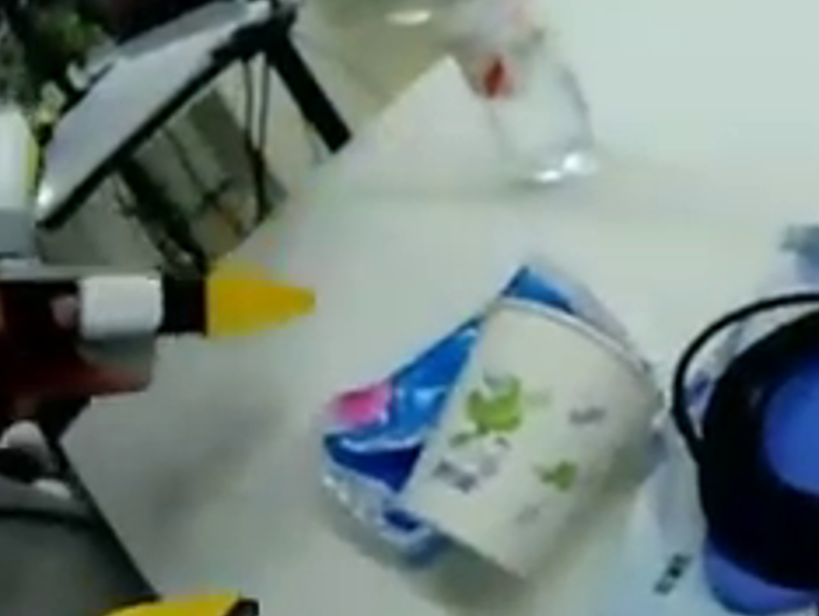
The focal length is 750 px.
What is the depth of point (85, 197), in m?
0.483
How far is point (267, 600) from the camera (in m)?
0.293
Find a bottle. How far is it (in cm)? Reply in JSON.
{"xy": [509, 64], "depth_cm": 40.1}
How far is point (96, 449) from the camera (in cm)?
45.7
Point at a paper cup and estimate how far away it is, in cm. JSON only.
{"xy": [547, 407], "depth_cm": 23.9}
